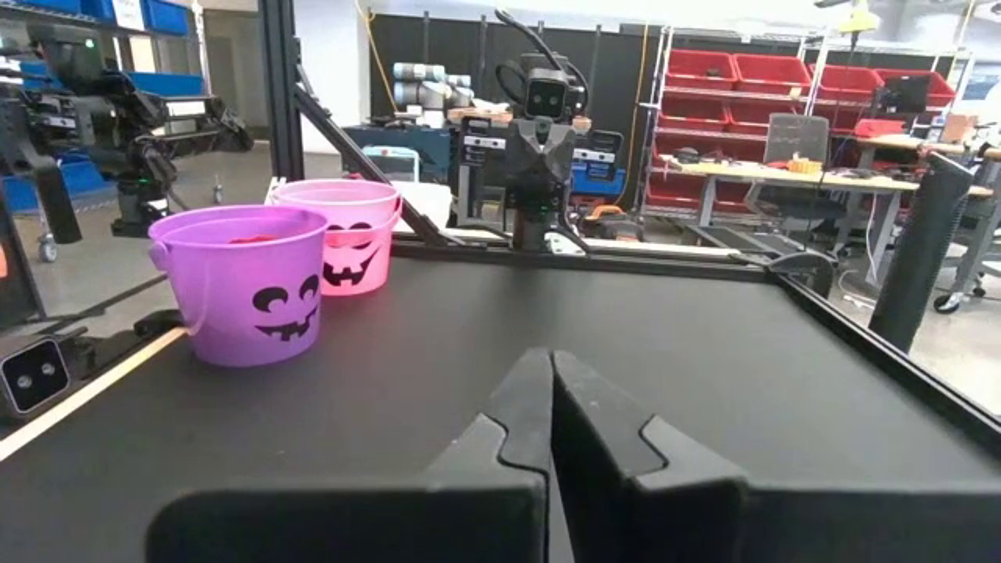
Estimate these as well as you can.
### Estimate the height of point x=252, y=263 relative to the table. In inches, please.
3.8 inches

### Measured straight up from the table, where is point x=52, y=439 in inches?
0.0 inches

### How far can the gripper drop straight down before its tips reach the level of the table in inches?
7.3 inches

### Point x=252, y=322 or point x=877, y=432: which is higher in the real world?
point x=252, y=322

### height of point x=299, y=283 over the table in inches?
2.8 inches

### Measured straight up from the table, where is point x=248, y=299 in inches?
2.6 inches

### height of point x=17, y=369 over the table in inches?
1.5 inches

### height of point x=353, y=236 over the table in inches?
2.9 inches

